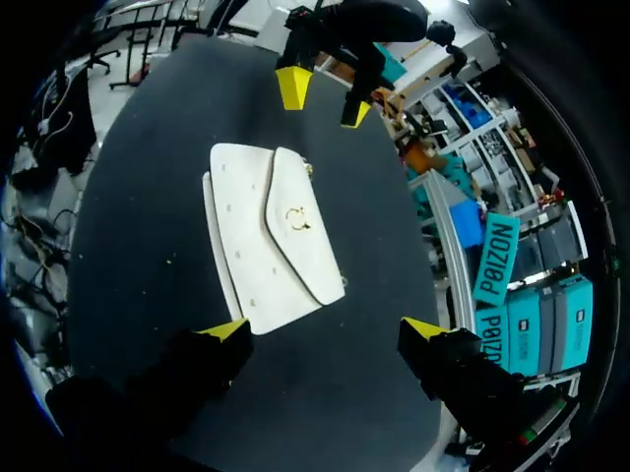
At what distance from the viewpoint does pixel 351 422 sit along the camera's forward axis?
234 millimetres

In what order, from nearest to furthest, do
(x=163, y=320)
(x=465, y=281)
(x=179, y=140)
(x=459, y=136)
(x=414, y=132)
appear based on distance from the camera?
(x=163, y=320) < (x=179, y=140) < (x=465, y=281) < (x=414, y=132) < (x=459, y=136)

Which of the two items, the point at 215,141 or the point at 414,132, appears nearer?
the point at 215,141

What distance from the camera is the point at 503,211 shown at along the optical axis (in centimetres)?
177.6

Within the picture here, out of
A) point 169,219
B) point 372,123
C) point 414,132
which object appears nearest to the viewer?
point 169,219

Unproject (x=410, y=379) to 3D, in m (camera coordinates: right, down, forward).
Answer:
(0.175, 0.277, 0.336)

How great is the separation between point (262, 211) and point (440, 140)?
3.232 metres

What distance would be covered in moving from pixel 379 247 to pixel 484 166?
2615 millimetres

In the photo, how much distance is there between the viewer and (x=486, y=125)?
5.827 ft

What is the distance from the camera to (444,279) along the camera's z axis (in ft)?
3.947

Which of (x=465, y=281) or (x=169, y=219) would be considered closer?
(x=169, y=219)

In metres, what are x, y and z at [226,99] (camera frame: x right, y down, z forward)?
(-0.176, -0.257, 0.274)

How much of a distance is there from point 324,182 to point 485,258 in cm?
71.2

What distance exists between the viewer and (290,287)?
0.200 meters

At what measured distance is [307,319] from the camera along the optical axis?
256 millimetres

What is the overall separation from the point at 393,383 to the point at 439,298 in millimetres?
1027

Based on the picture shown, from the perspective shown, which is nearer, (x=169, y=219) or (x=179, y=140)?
(x=169, y=219)

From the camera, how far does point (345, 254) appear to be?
0.327m

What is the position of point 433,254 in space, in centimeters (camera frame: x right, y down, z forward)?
(71.2, 6.7, 124.7)

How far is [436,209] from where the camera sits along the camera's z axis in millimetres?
821

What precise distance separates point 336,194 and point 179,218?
25.3 cm

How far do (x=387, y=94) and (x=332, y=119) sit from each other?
323.4 centimetres

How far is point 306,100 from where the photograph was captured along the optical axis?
1.320 ft
